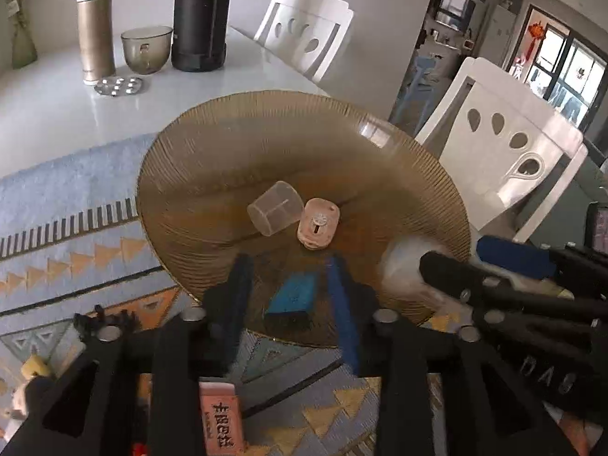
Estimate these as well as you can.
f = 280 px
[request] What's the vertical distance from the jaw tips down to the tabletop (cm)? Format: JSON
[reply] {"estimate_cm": 8.9}
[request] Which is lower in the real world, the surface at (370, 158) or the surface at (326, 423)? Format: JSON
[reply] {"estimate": "surface at (326, 423)"}
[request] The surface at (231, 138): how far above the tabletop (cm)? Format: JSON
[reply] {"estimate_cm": 4.2}
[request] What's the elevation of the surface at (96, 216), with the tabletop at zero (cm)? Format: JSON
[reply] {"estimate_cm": 0.0}
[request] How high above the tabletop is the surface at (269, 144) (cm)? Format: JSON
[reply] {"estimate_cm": 3.0}
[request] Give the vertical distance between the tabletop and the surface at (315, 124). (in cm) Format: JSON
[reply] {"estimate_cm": 4.9}
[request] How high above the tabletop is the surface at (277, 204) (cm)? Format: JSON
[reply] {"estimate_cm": 3.4}
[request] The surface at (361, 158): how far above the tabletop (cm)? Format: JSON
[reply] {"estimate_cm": 3.3}
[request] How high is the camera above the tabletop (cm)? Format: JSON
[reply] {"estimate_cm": 20.2}
